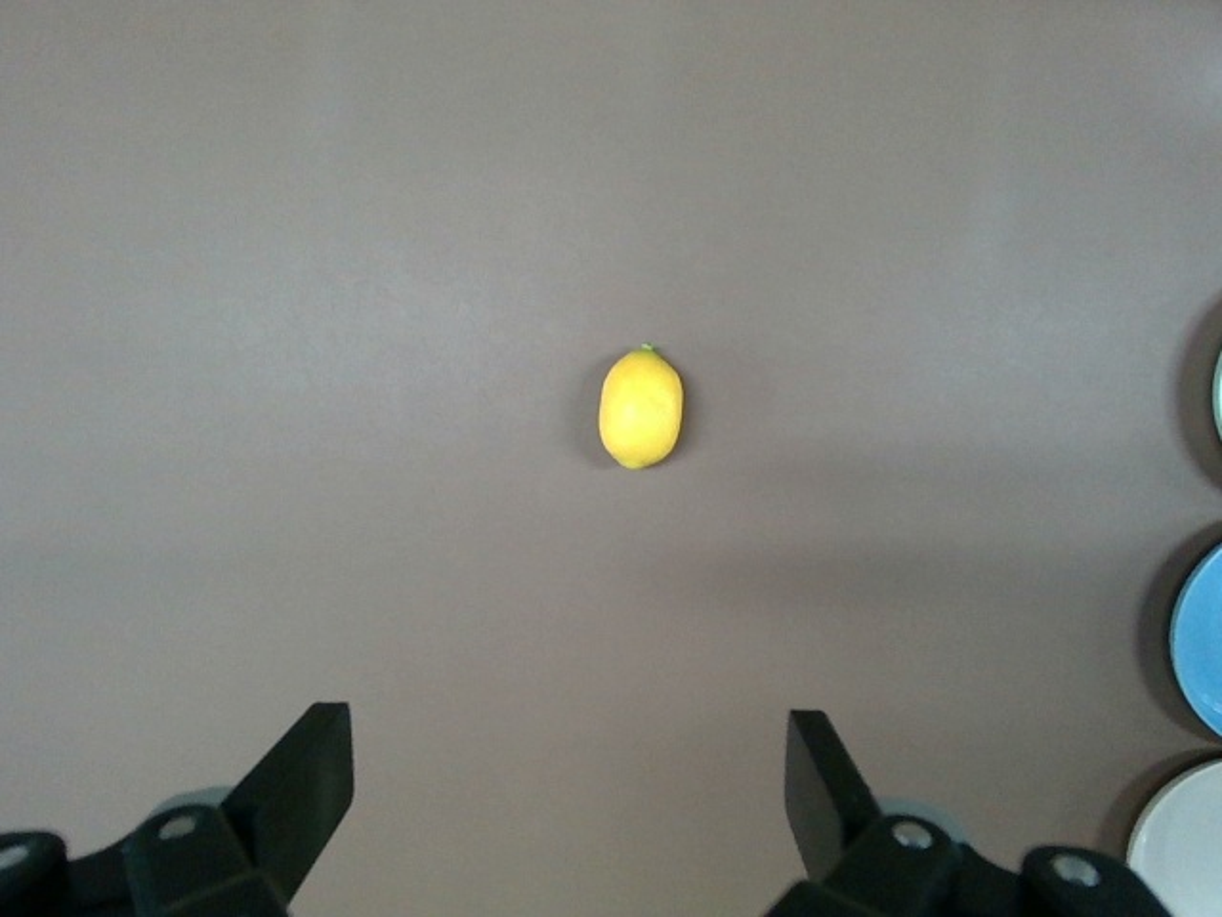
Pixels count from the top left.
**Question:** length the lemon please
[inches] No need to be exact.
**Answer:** It's about 3 inches long.

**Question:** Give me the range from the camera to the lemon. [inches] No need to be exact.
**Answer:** About 21 inches from the camera.

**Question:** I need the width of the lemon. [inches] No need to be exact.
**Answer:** Maybe 2 inches.

